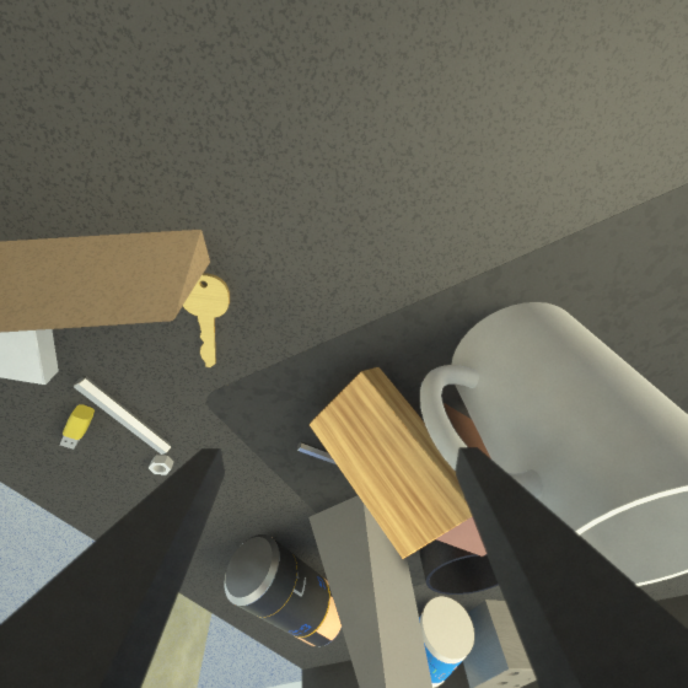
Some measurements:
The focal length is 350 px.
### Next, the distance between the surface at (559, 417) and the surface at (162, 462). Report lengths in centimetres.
23.9 cm.

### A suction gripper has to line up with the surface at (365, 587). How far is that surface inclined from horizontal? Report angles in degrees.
90 deg.

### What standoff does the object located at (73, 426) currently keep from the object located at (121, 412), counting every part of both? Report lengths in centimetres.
0.9 cm.

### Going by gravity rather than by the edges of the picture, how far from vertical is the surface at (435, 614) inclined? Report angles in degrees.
0 deg.

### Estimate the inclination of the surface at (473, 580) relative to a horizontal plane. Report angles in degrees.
90 deg.

